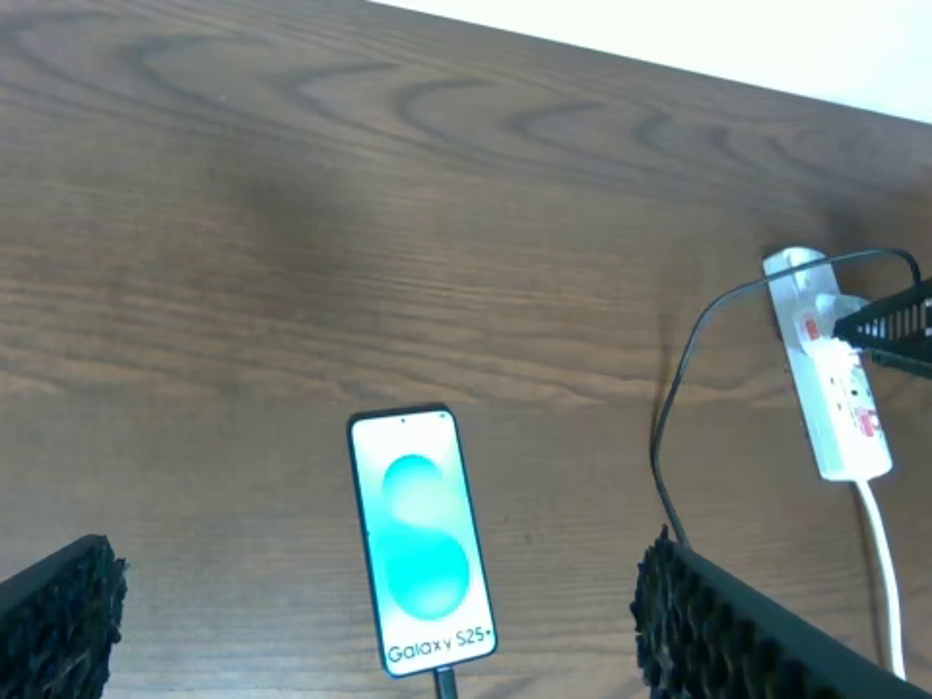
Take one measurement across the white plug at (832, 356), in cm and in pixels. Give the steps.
Physical size ≈ 18.1 cm
Endpoints: (809, 271), (865, 479)
Size in pixels = √((865 - 809)² + (479 - 271)²) = 215 px
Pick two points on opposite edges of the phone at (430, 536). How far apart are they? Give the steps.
Physical size ≈ 7.5 cm
Endpoints: (365, 547), (477, 529)
Size in pixels = √((477 - 365)² + (547 - 529)²) = 113 px
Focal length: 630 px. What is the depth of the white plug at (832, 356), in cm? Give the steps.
Depth = focal length · physical size / size in pixels = 630 · 18.1 / 215 = 53.0 cm
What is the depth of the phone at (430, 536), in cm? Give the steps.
Depth = focal length · physical size / size in pixels = 630 · 7.5 / 113 = 41.8 cm
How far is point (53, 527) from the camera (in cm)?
34.7
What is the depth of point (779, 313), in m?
0.56
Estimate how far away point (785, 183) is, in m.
0.63
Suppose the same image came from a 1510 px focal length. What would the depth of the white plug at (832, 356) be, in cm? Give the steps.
Depth = focal length · physical size / size in pixels = 1510 · 18.1 / 215 = 127.1 cm
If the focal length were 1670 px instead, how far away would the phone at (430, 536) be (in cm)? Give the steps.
Depth = focal length · physical size / size in pixels = 1670 · 7.5 / 113 = 110.8 cm
